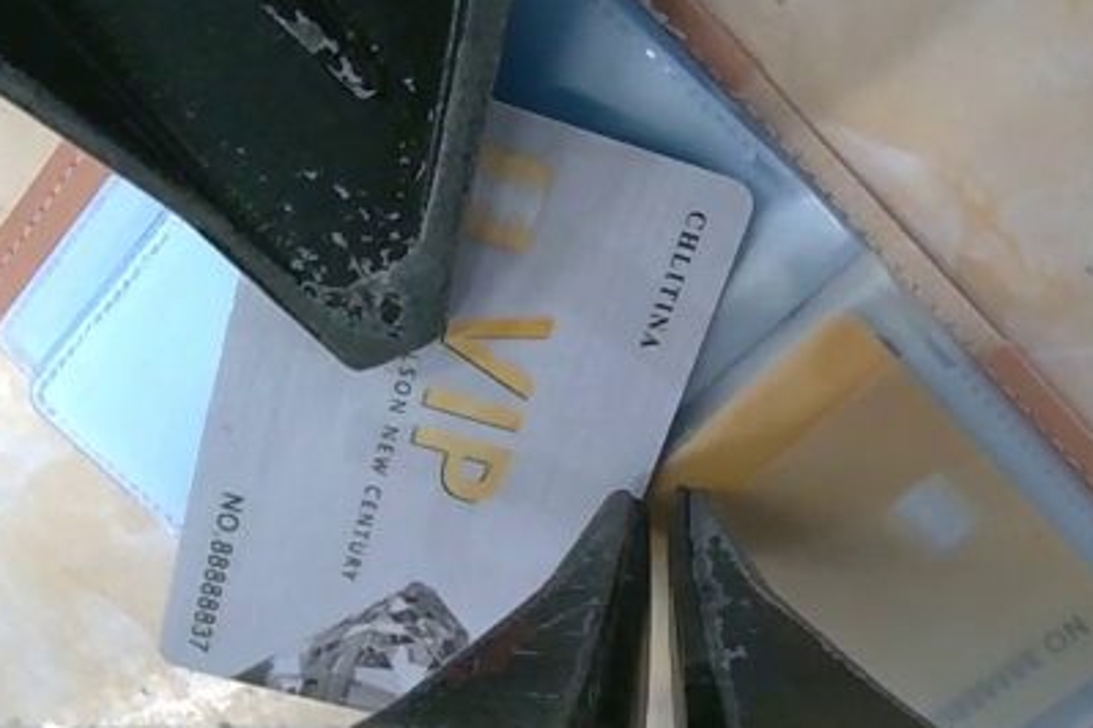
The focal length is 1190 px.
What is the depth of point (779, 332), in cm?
14.5
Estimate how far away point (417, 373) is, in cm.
14.5
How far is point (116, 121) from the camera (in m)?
0.106
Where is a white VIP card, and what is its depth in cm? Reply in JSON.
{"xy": [404, 480], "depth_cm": 14.9}
